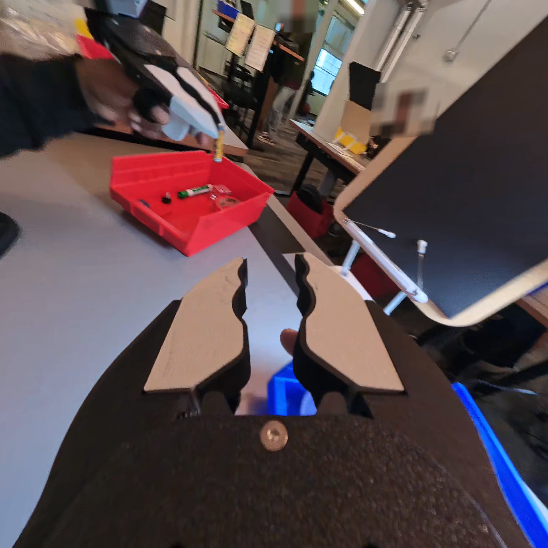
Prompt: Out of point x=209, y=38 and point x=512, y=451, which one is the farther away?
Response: Point x=209, y=38.

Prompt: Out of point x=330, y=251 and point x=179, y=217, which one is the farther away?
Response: Point x=330, y=251.

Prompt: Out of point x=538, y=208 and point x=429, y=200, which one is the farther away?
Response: Point x=429, y=200.

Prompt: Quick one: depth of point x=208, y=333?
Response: 3 inches.

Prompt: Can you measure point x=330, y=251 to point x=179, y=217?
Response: 71 inches.

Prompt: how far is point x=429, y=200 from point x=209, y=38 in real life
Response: 249 inches.

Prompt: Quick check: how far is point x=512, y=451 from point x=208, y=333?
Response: 84 inches.

